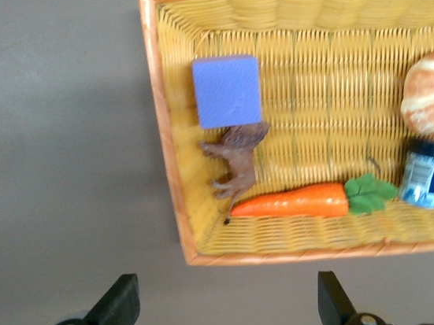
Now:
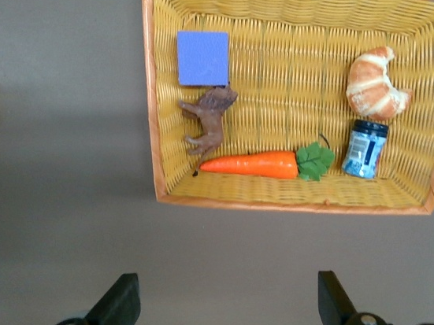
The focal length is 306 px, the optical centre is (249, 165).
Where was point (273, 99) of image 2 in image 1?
[311, 122]
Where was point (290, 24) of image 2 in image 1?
[326, 30]
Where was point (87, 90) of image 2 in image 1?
[86, 137]
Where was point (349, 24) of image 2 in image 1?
[401, 22]
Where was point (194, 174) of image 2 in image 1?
[226, 222]
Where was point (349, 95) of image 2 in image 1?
[406, 112]
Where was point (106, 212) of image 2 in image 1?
[128, 269]
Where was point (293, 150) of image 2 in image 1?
[338, 180]
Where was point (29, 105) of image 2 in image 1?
[21, 161]
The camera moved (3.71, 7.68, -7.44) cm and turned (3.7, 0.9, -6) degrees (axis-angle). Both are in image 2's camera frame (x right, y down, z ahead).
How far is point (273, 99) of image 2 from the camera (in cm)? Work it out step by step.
Match in image 1: (311, 122)
Lens distortion: small
Without the rotation = (311, 122) rotated by (-3.7, -0.9, 6) degrees = (309, 148)
Disparity in y = 148 - 99 = 49 px
Pixels from centre = 148 - 165 = -17 px
Depth = (focal length * move down - pixels from centre * move ahead) / disparity = (306 * 7.68 - (-17) * (-7.44)) / 49 = (2350.08 - 126.48) / 49 = 2223.6 / 49 = 45.4 cm
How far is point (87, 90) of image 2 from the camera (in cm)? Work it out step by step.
Match in image 1: (86, 137)
Lens distortion: small
Without the rotation = (86, 137) rotated by (-3.7, -0.9, 6) degrees = (84, 139)
Disparity in y = 139 - 90 = 49 px
Pixels from centre = 139 - 165 = -26 px
Depth = (focal length * move down - pixels from centre * move ahead) / disparity = (306 * 7.68 - (-26) * (-7.44)) / 49 = (2350.08 - 193.44) / 49 = 2156.64 / 49 = 44.0 cm
